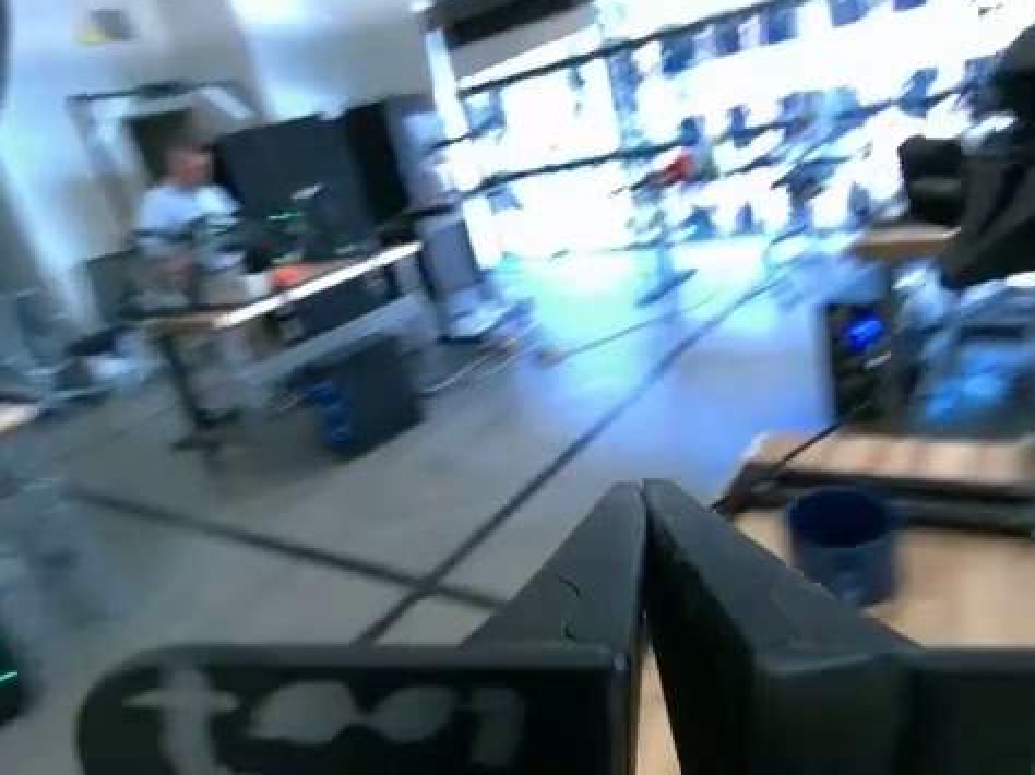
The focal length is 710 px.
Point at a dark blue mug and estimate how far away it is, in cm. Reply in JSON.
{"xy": [841, 522], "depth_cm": 67.6}
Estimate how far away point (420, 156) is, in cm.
481.8
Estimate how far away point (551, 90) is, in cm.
538.6
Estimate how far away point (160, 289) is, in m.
3.636
